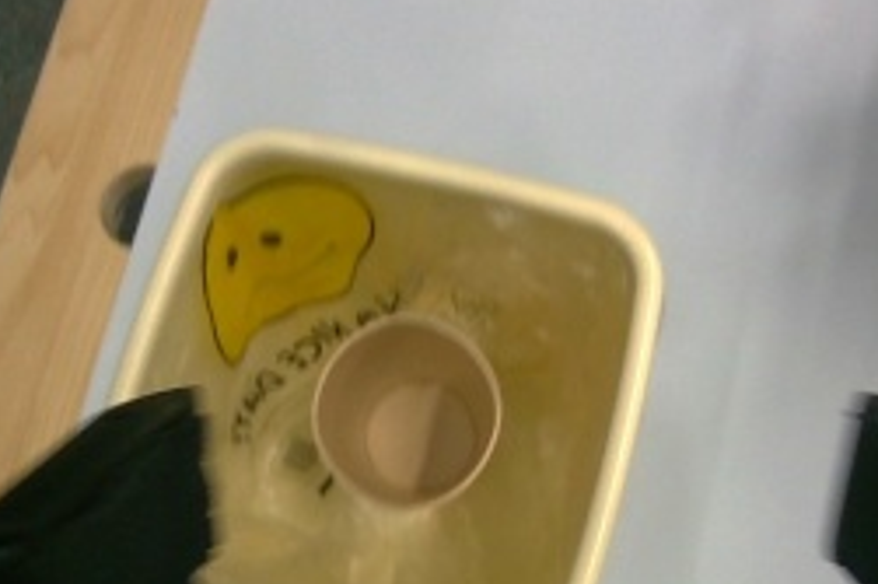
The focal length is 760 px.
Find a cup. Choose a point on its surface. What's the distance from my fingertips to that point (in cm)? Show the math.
Where the fingertips would meet: pixel (516, 456), depth ~ 11.4 cm
Cup: pixel (407, 400), depth ~ 35.9 cm
Ahead = object depth - fingertip depth = 35.9 - 11.4 = 24.5 cm
Right of the fingertips ~ -3.0 cm
Down from the fingertips ~ -1.0 cm
Total distance = sqrt(ahead**2 + right**2 + down**2) = sqrt(24.5**2 + (-3.0)**2 + (-1.0)**2) = 24.7 cm
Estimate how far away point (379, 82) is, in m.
0.412
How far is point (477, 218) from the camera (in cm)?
26.2
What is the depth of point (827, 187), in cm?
38.6
